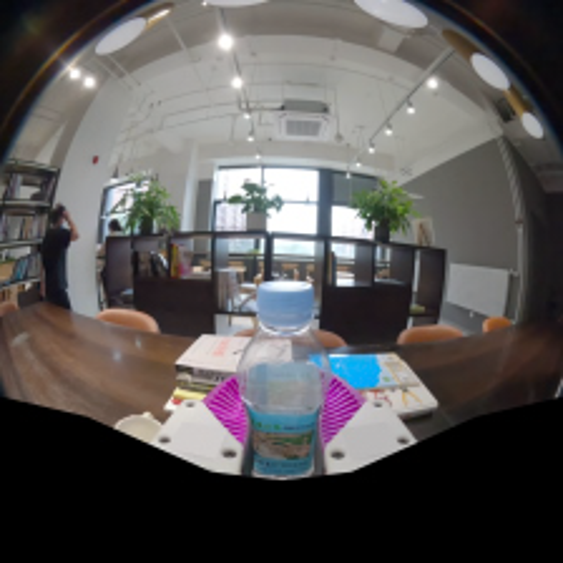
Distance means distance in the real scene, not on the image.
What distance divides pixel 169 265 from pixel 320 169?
5.704 meters

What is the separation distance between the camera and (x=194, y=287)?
1481mm

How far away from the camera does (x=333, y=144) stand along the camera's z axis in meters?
5.229

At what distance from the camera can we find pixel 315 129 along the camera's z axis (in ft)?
9.952

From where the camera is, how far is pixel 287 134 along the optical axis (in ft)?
10.744

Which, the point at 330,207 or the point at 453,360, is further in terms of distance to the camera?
the point at 330,207

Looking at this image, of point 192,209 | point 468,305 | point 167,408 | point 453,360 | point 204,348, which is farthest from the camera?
point 192,209

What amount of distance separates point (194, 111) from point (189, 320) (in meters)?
4.719

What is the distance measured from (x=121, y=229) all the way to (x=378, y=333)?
334.2cm

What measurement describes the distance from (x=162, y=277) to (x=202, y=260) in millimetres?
4196

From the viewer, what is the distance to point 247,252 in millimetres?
5826

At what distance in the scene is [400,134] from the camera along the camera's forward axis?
3.703 meters

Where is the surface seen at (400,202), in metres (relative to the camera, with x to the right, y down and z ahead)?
(0.979, -0.648, 1.540)

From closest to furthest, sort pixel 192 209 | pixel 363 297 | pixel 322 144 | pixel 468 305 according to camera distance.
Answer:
1. pixel 363 297
2. pixel 468 305
3. pixel 322 144
4. pixel 192 209

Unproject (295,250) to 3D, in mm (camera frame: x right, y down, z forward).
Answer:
(353, -834, 5914)

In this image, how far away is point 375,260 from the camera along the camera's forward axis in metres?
1.528

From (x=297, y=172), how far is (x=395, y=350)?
621.2 cm

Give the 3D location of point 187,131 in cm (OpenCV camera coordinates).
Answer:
(-252.4, -395.5, 440.5)

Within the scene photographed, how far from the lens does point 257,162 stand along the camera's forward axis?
224.84 inches

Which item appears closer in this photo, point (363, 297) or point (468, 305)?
point (363, 297)

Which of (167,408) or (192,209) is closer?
(167,408)

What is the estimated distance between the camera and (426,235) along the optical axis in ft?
5.230

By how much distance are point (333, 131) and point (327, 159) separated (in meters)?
1.008
